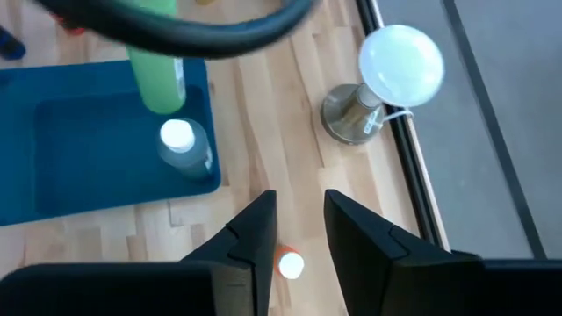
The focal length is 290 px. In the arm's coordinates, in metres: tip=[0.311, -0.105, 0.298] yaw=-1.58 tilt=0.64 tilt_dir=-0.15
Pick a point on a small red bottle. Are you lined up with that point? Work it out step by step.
Small red bottle: at (288, 262)
Where the gripper would land if lowered vertically: (262, 226)
Error right in the picture ≈ 0.023 m
Error up in the picture ≈ -0.040 m
Picture right, in the arm's axes = (cos(yaw), sin(yaw)) = (cos(-1.58), sin(-1.58)) = (-0.009, -1.000)
Picture up, in the arm's axes = (-sin(yaw), cos(yaw)) = (1.000, -0.009)
Move = error right × picture right + error up × picture up = 0.023 × (-0.009, -1.000) + (-0.040) × (1.000, -0.009) = (-0.040, -0.023) m
Goal = tip + move = (0.311, -0.105) + (-0.040, -0.023) = (0.271, -0.128) m
Distance to move = √((-0.040)² + (-0.023)²) = 0.046 m
Lined up (within 0.02 m)? 0.046 ≥ 0.02, so no
